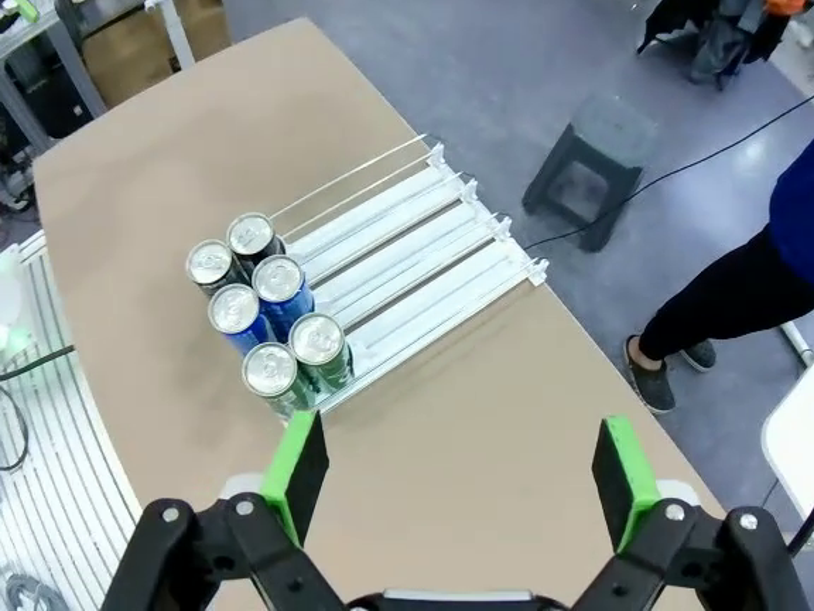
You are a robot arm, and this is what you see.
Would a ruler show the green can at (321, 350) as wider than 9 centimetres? Nope
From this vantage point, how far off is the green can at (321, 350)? The green can at (321, 350) sits about 46.1 centimetres away.
